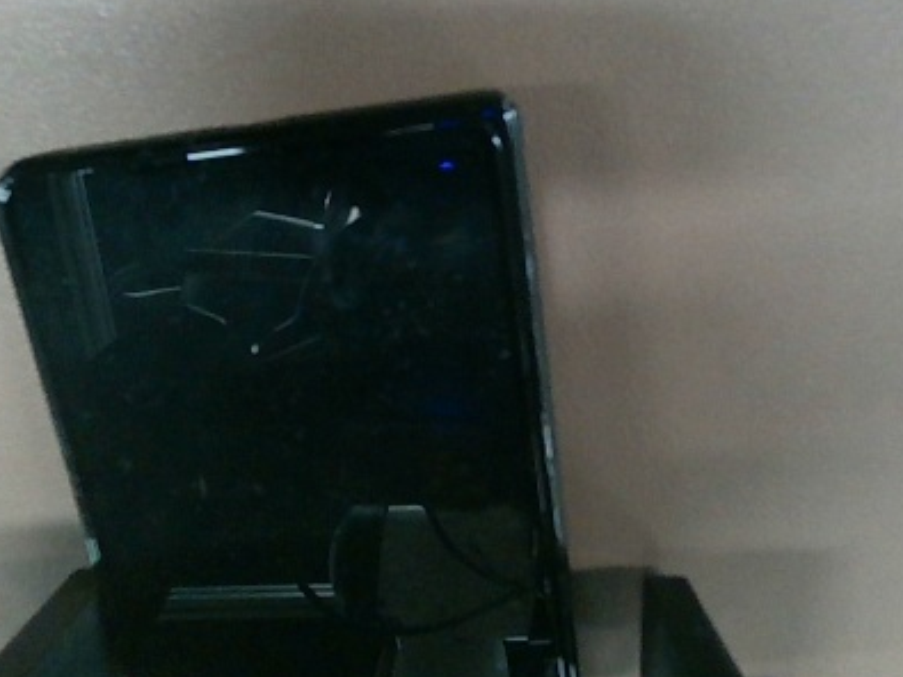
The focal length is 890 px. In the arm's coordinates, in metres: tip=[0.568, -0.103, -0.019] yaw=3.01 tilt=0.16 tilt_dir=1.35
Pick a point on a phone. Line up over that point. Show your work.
Phone: pixel (284, 314)
Where the gripper would land: (391, 595)
Gap right in the image ≈ -0.010 m
Gap up in the image ≈ 0.065 m
Image right, in the arm's axes = (cos(yaw), sin(yaw)) = (cos(3.01), sin(3.01)) = (-0.991, 0.131)
Image up, in the arm's axes = (-sin(yaw), cos(yaw)) = (-0.131, -0.991)
Move = gap right × image right + gap up × image up = -0.010 × (-0.991, 0.131) + 0.065 × (-0.131, -0.991) = (0.001, -0.066) m
Target = tip + move = (0.568, -0.103) + (0.001, -0.066) = (0.569, -0.169) m
Distance to move = √(0.001² + (-0.066)²) = 0.066 m
Already lined up (within 0.02 m)? 0.066 ≥ 0.02, so no
